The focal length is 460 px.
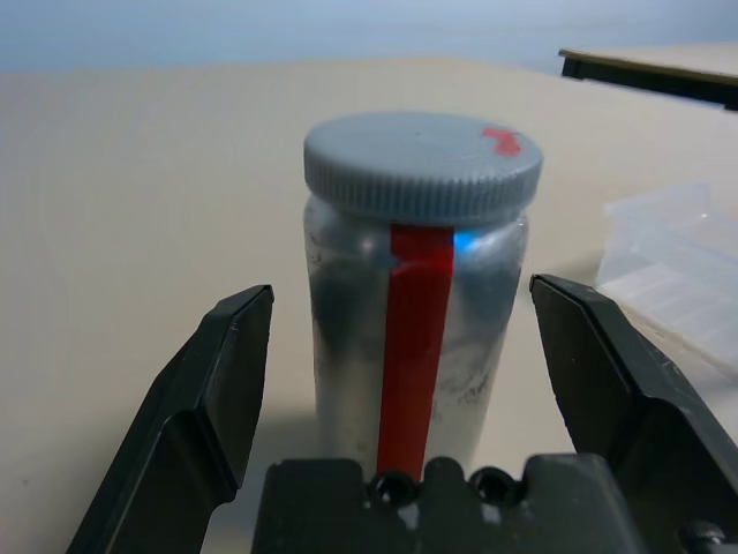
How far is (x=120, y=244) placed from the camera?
0.868ft

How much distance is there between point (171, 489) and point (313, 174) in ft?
0.201

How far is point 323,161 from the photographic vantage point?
87 millimetres

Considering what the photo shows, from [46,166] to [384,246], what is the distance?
37.4 centimetres

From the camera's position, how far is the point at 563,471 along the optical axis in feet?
0.207

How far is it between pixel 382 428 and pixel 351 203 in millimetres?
58

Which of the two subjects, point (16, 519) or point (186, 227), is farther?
point (186, 227)

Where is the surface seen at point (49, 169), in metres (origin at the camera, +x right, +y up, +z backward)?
(-0.248, 0.084, -0.349)

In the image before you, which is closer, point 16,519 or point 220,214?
point 16,519

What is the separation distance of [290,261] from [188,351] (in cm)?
17.6

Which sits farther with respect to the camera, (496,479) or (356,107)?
(356,107)

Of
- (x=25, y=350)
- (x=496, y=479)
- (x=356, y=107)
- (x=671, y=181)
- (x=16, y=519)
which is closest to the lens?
(x=496, y=479)

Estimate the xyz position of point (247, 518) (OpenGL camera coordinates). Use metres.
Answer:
(-0.037, -0.072, -0.137)

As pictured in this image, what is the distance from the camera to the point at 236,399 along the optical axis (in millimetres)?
93

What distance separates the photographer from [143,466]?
68mm

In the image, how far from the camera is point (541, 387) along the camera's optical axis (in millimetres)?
194

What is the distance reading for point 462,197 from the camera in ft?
0.271

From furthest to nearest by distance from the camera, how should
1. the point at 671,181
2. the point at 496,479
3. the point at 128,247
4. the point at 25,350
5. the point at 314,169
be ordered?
the point at 671,181, the point at 128,247, the point at 25,350, the point at 314,169, the point at 496,479

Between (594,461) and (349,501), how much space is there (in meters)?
0.035

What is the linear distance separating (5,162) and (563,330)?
0.426 metres

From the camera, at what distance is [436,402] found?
109 millimetres

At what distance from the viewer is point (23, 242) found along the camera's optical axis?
25.7 cm

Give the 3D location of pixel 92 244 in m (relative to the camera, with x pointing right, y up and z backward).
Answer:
(-0.161, 0.020, -0.262)
